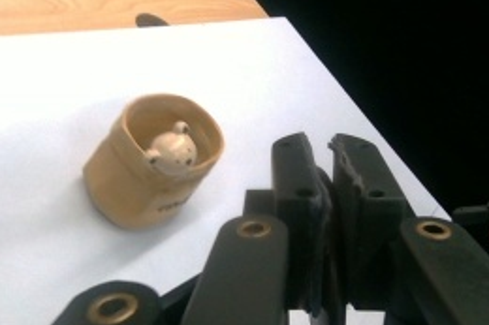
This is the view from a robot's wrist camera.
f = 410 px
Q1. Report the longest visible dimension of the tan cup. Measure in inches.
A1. 4.1

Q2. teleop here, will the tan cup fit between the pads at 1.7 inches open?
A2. No.

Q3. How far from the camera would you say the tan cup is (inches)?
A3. 11.0

